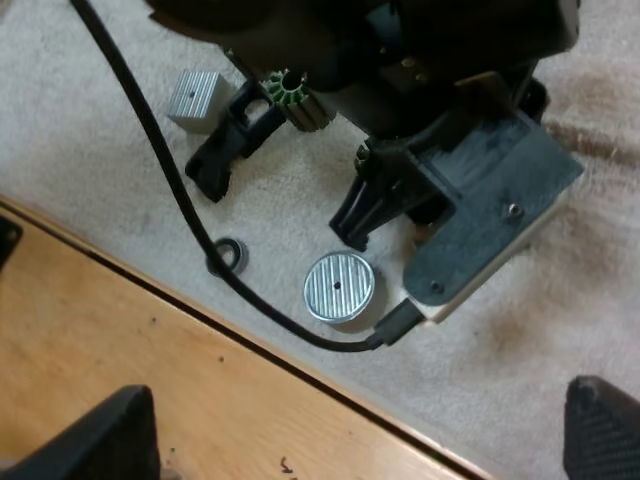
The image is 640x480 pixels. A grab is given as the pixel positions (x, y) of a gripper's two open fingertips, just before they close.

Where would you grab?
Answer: [[318, 337], [379, 251]]

